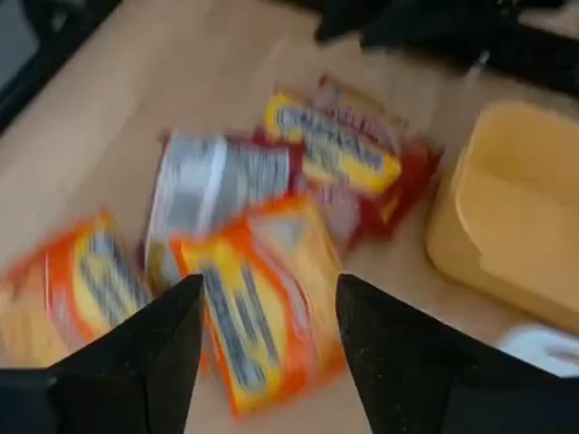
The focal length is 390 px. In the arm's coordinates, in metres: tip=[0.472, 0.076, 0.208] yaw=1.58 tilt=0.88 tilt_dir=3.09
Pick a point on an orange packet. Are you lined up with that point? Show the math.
Orange packet: pixel (258, 306)
Spot straight below the gripper: (230, 383)
Gap right in the image: about 0.017 m
Gap up in the image: about 0.047 m
Image right, in the arm's axes = (cos(yaw), sin(yaw)) = (cos(1.58), sin(1.58)) = (-0.009, 1.000)
Image up, in the arm's axes = (-sin(yaw), cos(yaw)) = (-1.000, -0.009)
Move = gap right * image right + gap up * image up = 0.017 * (-0.009, 1.000) + 0.047 * (-1.000, -0.009) = (-0.047, 0.017) m
New position = tip + move = (0.472, 0.076) + (-0.047, 0.017) = (0.425, 0.093) m
Length of the move = sqrt((-0.047)^2 + 0.017^2) = 0.050 m
Lined up (within 0.02 m)? 0.050 >= 0.02, so no
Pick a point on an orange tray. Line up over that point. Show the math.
Orange tray: pixel (531, 206)
Spot straight below the gripper: (230, 383)
Gap right in the image: about 0.277 m
Gap up in the image: about 0.151 m
Image right, in the arm's axes = (cos(yaw), sin(yaw)) = (cos(1.58), sin(1.58)) = (-0.009, 1.000)
Image up, in the arm's axes = (-sin(yaw), cos(yaw)) = (-1.000, -0.009)
Move = gap right * image right + gap up * image up = 0.277 * (-0.009, 1.000) + 0.151 * (-1.000, -0.009) = (-0.153, 0.276) m
New position = tip + move = (0.472, 0.076) + (-0.153, 0.276) = (0.319, 0.352) m
Length of the move = sqrt((-0.153)^2 + 0.276^2) = 0.316 m
Already lined up (within 0.02 m)? 0.316 >= 0.02, so no
